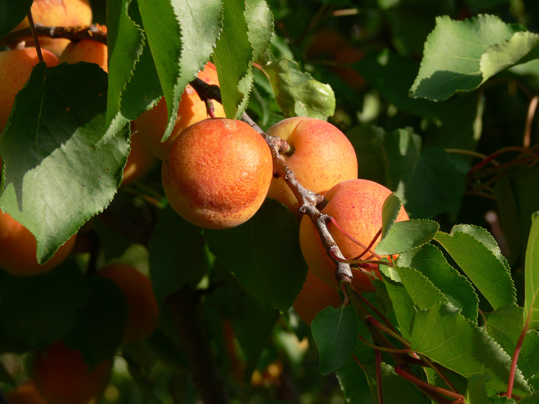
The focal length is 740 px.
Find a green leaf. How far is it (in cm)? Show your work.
Pixel: (463, 347)
Opposite edges: (414, 316), (529, 390)
Span in pixels = √((529 - 414)² + (390 - 316)²) = 137 px
Physical span ≈ 5.2 cm
Distance from the camera = focal length · physical span / span in pixels = 740 · 5.2 / 137 = 28.1 cm
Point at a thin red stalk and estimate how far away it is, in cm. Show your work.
Pixel: (517, 355)
Opposite edges: (507, 396), (530, 308)
Span in pixels = √((530 - 507)² + (396 - 308)²) = 91 px
Physical span ≈ 3.4 cm
Distance from the camera = focal length · physical span / span in pixels = 740 · 3.4 / 91 = 27.6 cm
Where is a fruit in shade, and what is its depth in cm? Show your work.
Pixel: (354, 221)
Opposite edges: (321, 279), (370, 182)
Span in pixels = √((370 - 321)² + (279 - 182)²) = 109 px
Physical span ≈ 4.9 cm
Distance from the camera = focal length · physical span / span in pixels = 740 · 4.9 / 109 = 33.3 cm
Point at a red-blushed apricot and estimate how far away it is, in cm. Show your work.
Pixel: (217, 173)
Opposite edges: (182, 217), (252, 129)
Span in pixels = √((252 - 182)² + (217 - 129)²) = 112 px
Physical span ≈ 4.9 cm
Distance from the camera = focal length · physical span / span in pixels = 740 · 4.9 / 112 = 32.4 cm
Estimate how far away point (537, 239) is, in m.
0.274
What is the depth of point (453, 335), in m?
0.286
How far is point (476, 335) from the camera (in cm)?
28.1
